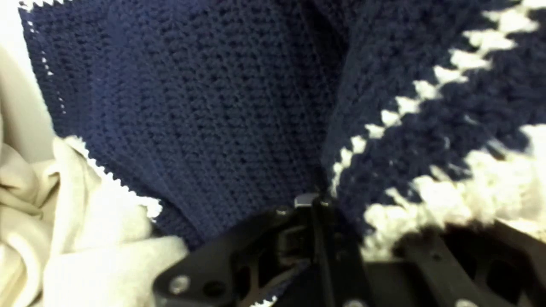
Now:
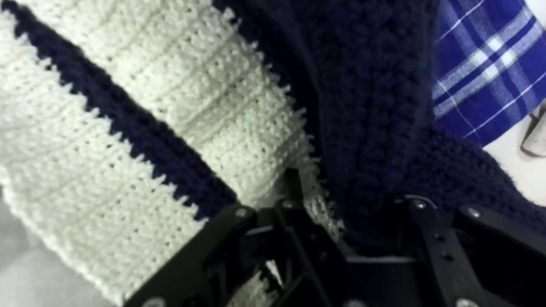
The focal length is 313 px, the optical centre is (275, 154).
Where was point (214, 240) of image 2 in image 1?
on the gripper
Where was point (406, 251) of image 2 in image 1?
on the gripper
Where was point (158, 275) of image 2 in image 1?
on the gripper
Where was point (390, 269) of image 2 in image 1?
on the gripper
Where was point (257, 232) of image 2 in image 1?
on the gripper
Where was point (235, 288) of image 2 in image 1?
on the gripper
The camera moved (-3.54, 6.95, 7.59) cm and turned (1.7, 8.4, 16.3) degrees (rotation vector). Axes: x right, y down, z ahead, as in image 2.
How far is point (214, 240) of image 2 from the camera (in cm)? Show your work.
Same point in image 1: it moves with the camera, so can't triangulate
Depth by eye ≈ 10.1 cm
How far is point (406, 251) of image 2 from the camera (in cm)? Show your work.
Same point in image 1: it moves with the camera, so can't triangulate
Depth by eye ≈ 12.0 cm
